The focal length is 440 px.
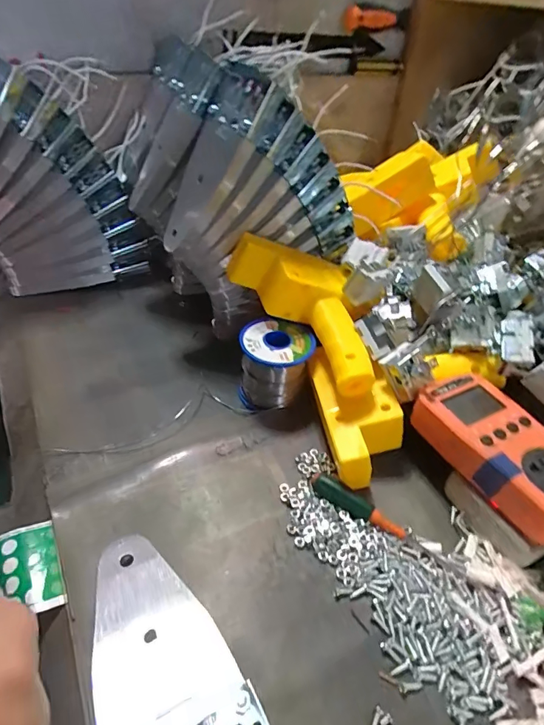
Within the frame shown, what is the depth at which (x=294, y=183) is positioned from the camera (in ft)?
1.279

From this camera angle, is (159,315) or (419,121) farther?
(419,121)

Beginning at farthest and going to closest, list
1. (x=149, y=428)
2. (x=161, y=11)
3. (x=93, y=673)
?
1. (x=161, y=11)
2. (x=149, y=428)
3. (x=93, y=673)

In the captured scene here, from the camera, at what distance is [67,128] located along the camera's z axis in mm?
422

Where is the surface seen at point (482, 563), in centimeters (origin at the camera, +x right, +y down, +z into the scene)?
(14.4, 13.8, 30.4)

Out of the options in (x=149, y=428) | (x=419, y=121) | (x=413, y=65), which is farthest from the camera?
(x=419, y=121)

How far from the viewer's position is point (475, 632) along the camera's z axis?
0.268 meters

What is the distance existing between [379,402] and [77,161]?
1.233 feet

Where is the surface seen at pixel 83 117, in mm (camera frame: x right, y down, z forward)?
(-200, -260, 470)

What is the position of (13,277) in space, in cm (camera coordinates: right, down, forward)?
(-29.3, -9.6, 50.2)

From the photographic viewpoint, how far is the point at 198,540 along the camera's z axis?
30.5 cm

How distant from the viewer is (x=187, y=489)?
332mm

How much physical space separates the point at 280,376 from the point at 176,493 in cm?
12.7

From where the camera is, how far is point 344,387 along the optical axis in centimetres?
34.1

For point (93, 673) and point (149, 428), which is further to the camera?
point (149, 428)

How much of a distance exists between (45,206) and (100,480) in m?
0.297

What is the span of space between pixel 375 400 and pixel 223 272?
0.609 ft

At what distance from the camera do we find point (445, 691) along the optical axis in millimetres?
250

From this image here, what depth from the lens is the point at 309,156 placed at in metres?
0.381

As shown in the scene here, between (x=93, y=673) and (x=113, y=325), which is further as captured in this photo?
(x=113, y=325)

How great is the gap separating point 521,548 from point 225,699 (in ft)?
0.669

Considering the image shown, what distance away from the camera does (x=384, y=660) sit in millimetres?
260

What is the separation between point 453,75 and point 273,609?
0.707m
